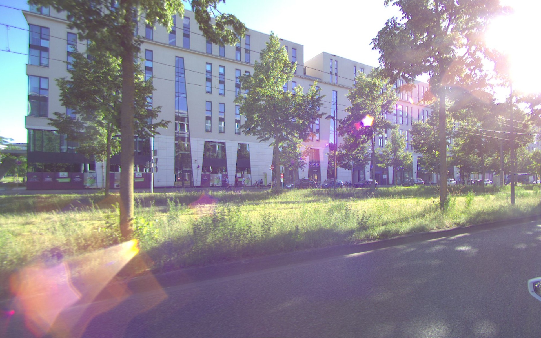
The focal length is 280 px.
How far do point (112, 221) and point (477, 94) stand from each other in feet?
42.5

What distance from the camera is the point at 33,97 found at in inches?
1261

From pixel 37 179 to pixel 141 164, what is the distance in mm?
11041

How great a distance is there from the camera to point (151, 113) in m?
15.8

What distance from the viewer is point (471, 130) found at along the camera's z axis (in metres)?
34.2

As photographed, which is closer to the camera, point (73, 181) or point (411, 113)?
point (73, 181)

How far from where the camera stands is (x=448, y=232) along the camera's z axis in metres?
7.12

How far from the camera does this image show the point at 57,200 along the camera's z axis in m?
11.9

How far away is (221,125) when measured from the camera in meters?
43.7

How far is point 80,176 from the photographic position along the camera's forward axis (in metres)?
34.2

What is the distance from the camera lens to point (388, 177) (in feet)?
211

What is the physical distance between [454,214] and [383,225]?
3592 mm

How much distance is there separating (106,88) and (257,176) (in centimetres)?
4221

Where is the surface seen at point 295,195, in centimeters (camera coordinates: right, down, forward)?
(139, 146, 1712)

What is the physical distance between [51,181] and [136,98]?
2702 cm

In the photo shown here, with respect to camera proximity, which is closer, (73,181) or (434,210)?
(434,210)

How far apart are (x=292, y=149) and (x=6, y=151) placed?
1867 inches

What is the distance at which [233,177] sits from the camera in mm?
44518

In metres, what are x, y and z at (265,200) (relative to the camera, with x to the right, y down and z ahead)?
(-0.35, 1.44, 14.34)

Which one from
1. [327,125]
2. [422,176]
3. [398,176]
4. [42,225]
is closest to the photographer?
[42,225]

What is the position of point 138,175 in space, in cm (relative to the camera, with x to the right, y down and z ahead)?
(-1809, 57, 3751)

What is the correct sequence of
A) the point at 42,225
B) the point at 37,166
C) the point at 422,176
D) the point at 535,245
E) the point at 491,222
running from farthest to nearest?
the point at 422,176, the point at 37,166, the point at 491,222, the point at 42,225, the point at 535,245

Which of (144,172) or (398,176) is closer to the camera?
(144,172)
